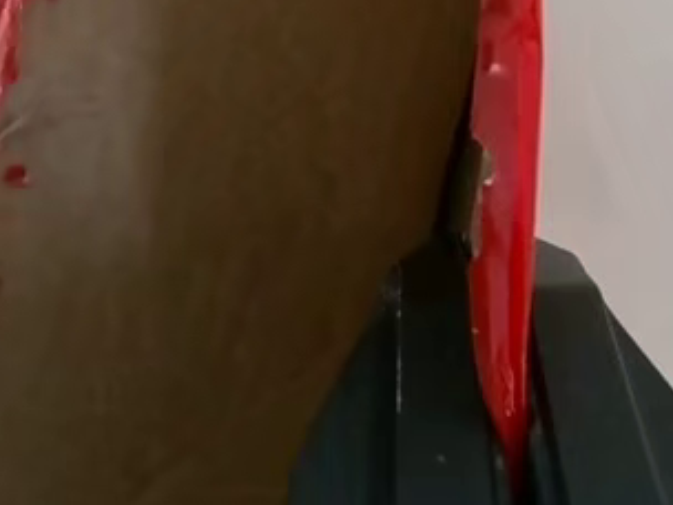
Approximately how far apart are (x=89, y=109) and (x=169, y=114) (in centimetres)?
1.0

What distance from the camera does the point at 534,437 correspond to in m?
0.062

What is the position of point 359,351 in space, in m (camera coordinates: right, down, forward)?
(0.002, 0.008, 0.070)

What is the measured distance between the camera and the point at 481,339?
2.59 inches

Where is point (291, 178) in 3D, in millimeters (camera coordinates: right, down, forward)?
(-6, -11, 123)

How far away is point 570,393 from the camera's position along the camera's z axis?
63 mm

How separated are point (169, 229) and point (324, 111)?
0.091ft

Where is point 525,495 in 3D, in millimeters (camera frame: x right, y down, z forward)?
(13, 17, 62)

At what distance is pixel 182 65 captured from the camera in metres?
0.119

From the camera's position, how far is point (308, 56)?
12.6cm

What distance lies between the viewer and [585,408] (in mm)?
62

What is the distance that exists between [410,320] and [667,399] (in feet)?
0.067

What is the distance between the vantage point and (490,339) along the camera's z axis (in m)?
0.065

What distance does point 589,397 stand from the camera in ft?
0.205

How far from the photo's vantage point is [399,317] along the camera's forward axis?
70mm

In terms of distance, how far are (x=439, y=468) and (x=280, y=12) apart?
84 mm
